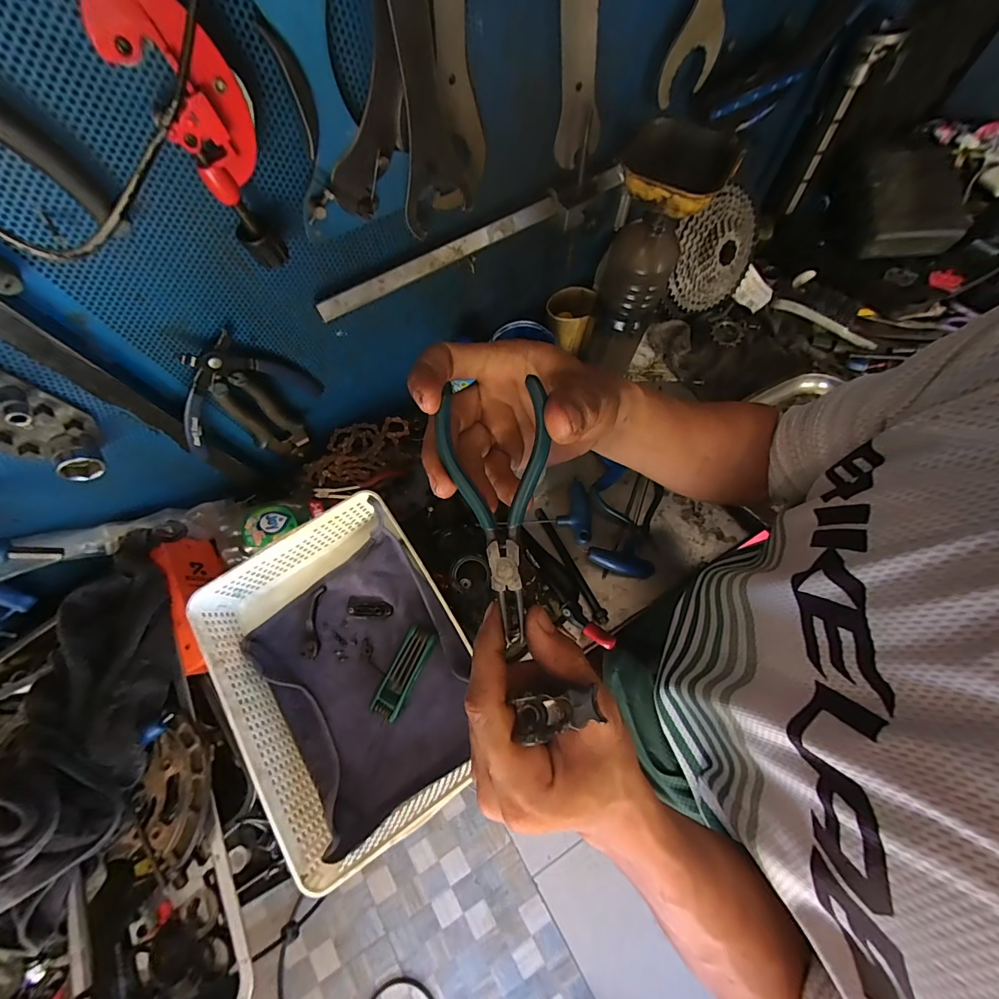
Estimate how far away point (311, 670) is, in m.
0.45
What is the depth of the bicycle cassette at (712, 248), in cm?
64.4
